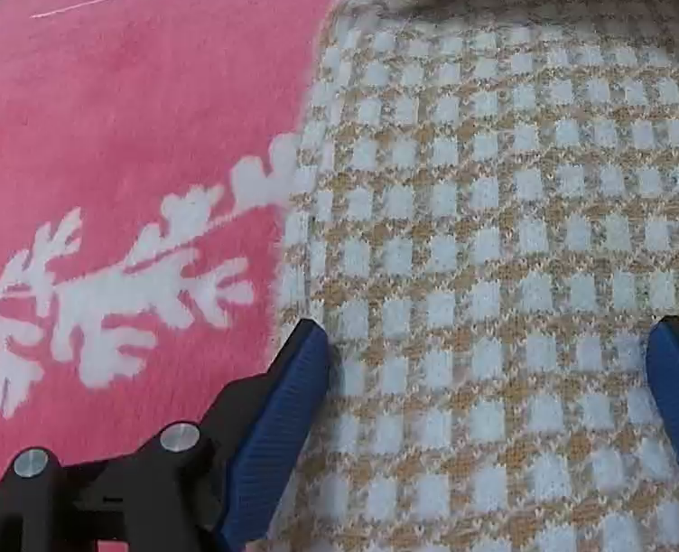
Query: distance camera the spot at pixel (294, 509)
[A] 11 cm
[B] 6 cm
Result: A
Query: Could you estimate how far the spot at pixel (447, 432) is from the camera?
[A] 11 cm
[B] 19 cm
Result: A
Query: Going by depth from the camera, is the spot at pixel (102, 490) the nearer one relative to the spot at pixel (475, 258)?
[A] No
[B] Yes
Result: B
